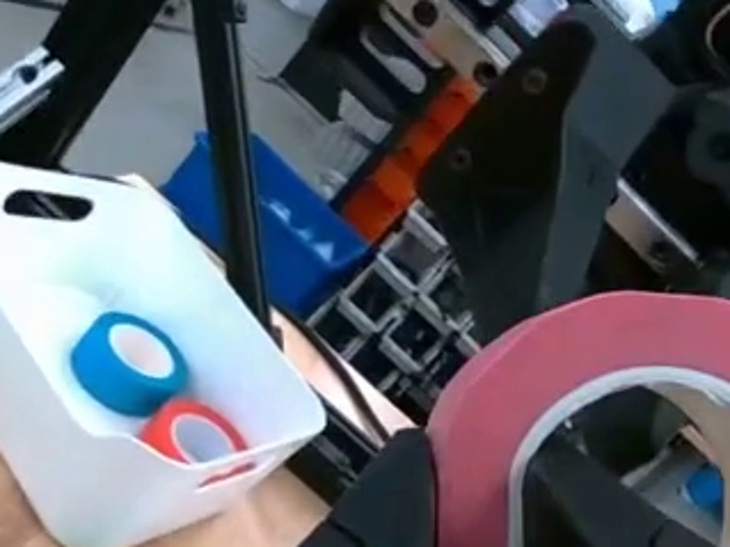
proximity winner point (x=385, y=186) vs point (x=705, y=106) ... Point (x=705, y=106).
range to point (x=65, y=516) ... 32.9 cm.
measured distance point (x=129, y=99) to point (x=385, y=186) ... 115.9 cm.
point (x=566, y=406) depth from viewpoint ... 9.1 cm.
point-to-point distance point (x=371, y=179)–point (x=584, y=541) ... 250.5 cm.
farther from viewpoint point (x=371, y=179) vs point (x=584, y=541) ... Point (x=371, y=179).
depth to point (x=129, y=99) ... 297.7 cm.
